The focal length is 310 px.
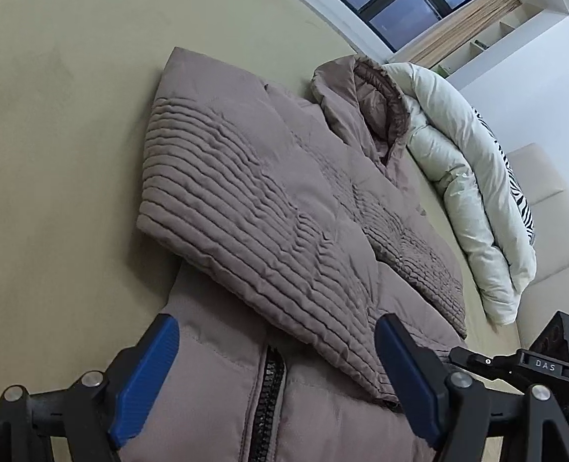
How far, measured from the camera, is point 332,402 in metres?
0.18

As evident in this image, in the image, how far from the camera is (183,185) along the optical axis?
0.17 meters

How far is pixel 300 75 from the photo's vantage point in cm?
52.9

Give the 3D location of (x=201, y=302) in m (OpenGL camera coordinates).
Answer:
(-0.047, -0.041, -0.166)

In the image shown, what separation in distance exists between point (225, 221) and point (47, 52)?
0.23 metres

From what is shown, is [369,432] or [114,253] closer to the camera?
[114,253]

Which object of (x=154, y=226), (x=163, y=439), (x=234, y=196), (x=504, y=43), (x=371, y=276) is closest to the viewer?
(x=163, y=439)

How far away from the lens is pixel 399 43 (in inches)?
96.90

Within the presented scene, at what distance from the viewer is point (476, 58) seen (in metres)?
1.85

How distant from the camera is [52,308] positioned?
11.8 centimetres

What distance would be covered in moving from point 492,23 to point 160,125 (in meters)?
3.20

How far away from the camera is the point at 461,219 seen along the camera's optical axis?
79.4 centimetres

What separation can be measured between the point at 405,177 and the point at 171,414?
492 mm

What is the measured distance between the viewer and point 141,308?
152 millimetres

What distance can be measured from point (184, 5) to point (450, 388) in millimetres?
549

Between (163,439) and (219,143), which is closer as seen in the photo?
(163,439)

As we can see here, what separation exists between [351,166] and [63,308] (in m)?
0.31

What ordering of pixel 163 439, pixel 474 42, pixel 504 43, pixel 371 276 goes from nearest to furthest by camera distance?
pixel 163 439, pixel 371 276, pixel 504 43, pixel 474 42

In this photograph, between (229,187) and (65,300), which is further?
(229,187)

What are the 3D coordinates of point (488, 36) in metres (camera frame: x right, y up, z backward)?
(1.886, 1.771, -1.909)

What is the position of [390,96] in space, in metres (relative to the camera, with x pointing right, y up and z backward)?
(0.214, 0.270, -0.550)

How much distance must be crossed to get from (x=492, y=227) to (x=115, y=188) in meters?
0.93

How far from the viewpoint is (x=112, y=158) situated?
7.08 inches
